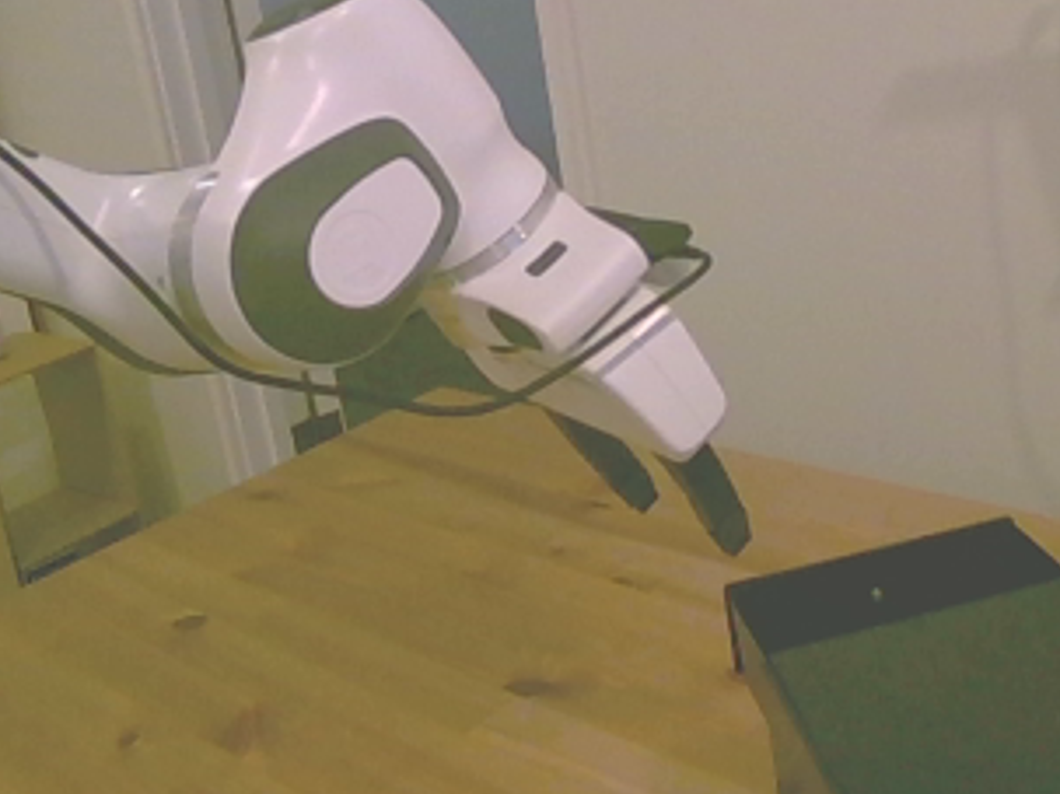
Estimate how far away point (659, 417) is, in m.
0.619
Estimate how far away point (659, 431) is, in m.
0.621
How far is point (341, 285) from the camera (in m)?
0.550
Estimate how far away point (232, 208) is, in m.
0.545
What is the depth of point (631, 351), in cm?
61.3
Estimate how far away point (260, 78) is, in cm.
58.3
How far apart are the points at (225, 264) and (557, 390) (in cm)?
21.0
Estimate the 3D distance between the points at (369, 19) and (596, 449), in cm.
29.2
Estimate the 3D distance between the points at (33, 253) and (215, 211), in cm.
9.6
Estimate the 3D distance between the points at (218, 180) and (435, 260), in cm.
9.5
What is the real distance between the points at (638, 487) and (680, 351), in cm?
18.9
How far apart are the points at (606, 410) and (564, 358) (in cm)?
5.4
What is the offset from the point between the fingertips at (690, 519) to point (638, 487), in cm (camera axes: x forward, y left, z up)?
2.7, 2.9, 1.2
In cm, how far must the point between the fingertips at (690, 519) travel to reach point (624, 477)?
4.7
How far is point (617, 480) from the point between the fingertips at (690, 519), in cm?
4.9
